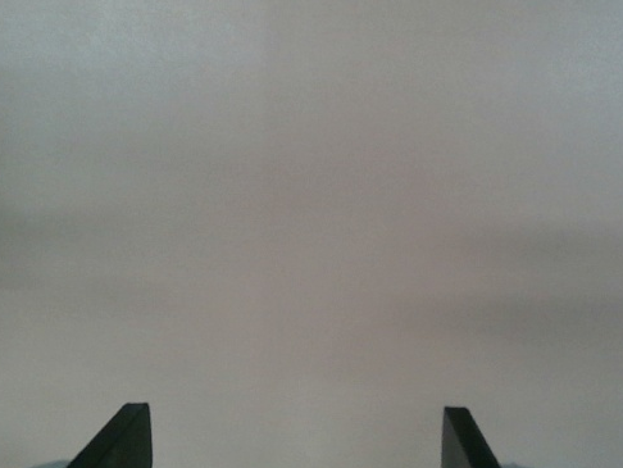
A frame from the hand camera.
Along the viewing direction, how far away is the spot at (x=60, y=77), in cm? It's roughly 54 centimeters from the lens.
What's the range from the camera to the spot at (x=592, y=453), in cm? Close to 60 centimeters.
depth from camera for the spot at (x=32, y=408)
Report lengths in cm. Approximately 65 centimeters.
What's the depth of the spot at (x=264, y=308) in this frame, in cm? Estimated at 59 centimeters.
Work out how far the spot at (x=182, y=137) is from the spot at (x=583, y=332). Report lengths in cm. 51 centimeters
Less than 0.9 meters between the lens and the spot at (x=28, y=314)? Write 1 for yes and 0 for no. 1
